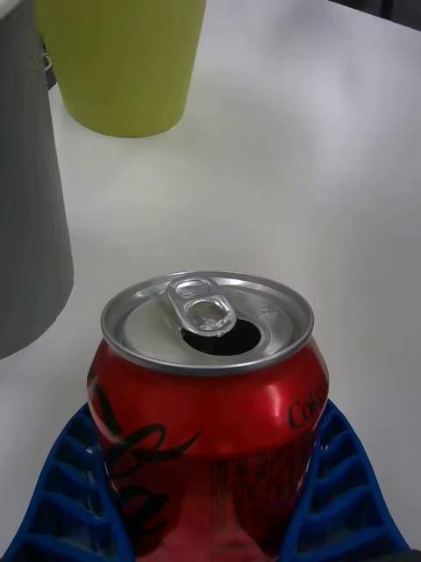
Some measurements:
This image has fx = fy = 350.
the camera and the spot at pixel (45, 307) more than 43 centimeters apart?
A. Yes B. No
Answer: B. No
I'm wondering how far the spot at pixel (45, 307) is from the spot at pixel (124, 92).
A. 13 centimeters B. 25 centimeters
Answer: B. 25 centimeters
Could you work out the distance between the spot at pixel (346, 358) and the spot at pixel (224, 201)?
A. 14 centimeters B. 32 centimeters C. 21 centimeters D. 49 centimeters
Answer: C. 21 centimeters
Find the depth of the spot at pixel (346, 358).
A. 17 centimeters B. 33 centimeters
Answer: B. 33 centimeters
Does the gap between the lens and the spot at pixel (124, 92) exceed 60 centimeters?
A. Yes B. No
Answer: B. No
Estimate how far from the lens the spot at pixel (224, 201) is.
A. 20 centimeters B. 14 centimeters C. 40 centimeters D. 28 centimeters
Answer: C. 40 centimeters
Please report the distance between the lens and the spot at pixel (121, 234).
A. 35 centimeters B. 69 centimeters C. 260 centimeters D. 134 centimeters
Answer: A. 35 centimeters
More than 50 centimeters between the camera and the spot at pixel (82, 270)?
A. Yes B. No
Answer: B. No
